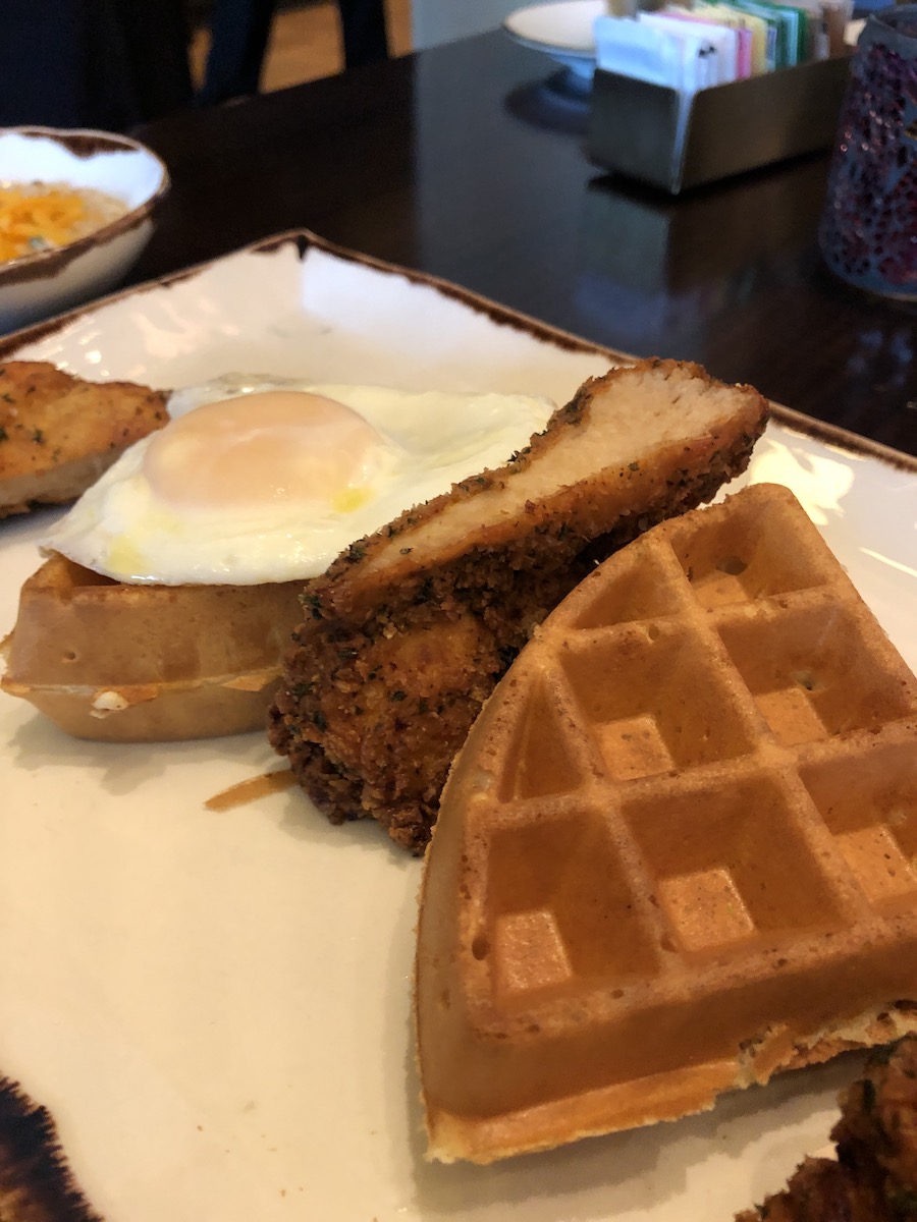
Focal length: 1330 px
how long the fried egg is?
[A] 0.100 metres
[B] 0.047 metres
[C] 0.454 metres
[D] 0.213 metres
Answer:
A
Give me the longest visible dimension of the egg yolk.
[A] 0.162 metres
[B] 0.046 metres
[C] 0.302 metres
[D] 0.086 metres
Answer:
B
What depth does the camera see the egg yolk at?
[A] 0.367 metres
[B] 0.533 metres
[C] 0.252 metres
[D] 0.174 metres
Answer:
C
